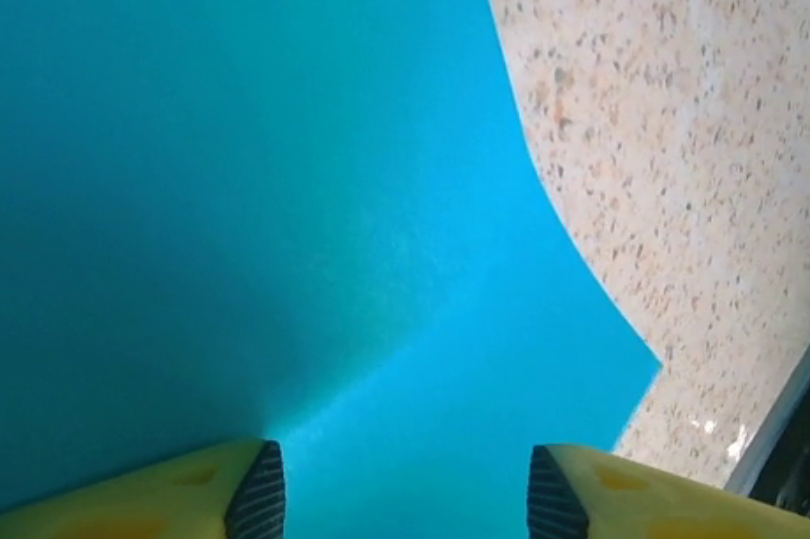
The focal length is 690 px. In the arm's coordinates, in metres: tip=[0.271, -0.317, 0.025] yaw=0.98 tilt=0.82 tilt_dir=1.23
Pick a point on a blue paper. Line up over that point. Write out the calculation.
Blue paper: at (187, 184)
Spot straight below the gripper: (333, 429)
Offset right in the image ≈ -0.021 m
Offset up in the image ≈ 0.042 m
Image right, in the arm's axes = (cos(yaw), sin(yaw)) = (cos(0.98), sin(0.98)) = (0.557, 0.830)
Image up, in the arm's axes = (-sin(yaw), cos(yaw)) = (-0.830, 0.557)
Move = offset right * image right + offset up * image up = -0.021 * (0.557, 0.830) + 0.042 * (-0.830, 0.557) = (-0.047, 0.006) m
New position = tip + move = (0.271, -0.317) + (-0.047, 0.006) = (0.224, -0.311) m
Distance to move = sqrt((-0.047)^2 + 0.006^2) = 0.047 m
Lined up already (within 0.02 m)? 0.047 >= 0.02, so no
